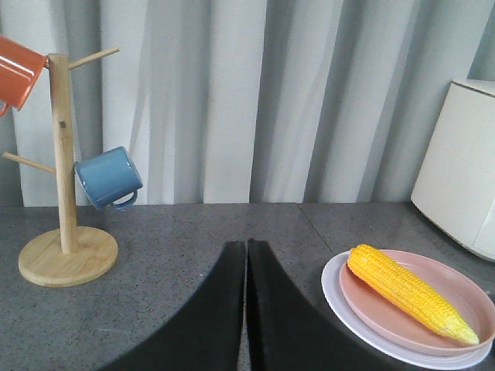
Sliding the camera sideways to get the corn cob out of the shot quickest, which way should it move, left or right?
left
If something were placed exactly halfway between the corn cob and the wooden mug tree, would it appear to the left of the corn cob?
yes
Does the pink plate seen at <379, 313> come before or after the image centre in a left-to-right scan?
after
